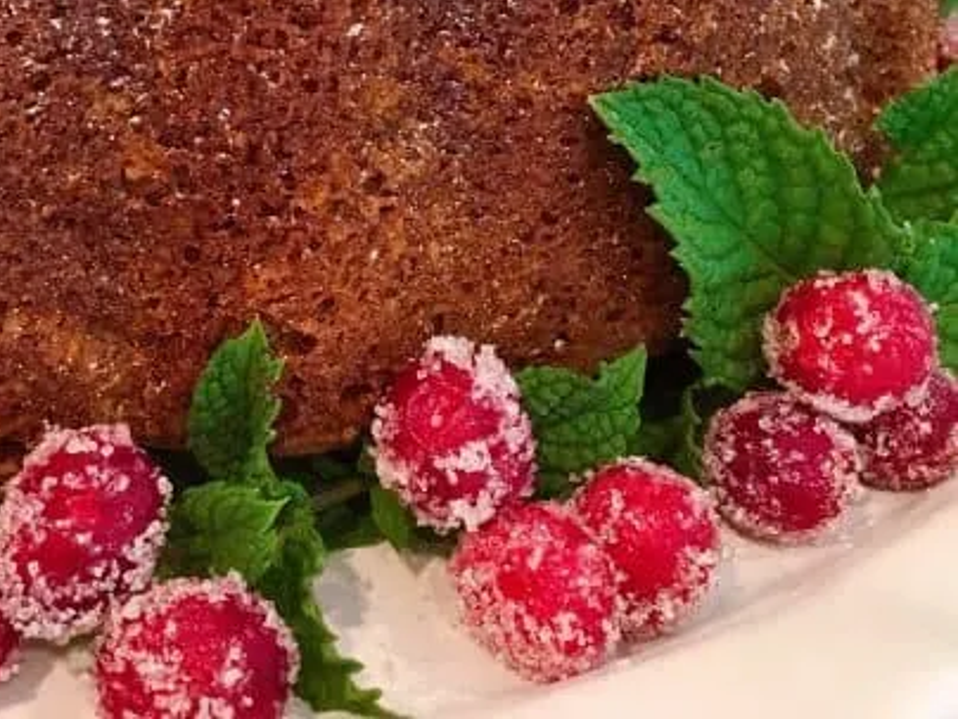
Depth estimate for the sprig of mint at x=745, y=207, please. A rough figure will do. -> 12 inches.
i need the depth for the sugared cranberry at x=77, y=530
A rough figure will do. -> 11 inches.
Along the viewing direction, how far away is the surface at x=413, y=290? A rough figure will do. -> 12 inches.
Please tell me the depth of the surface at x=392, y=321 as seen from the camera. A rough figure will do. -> 12 inches.
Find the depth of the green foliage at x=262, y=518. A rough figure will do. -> 11 inches.
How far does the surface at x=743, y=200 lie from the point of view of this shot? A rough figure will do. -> 12 inches.
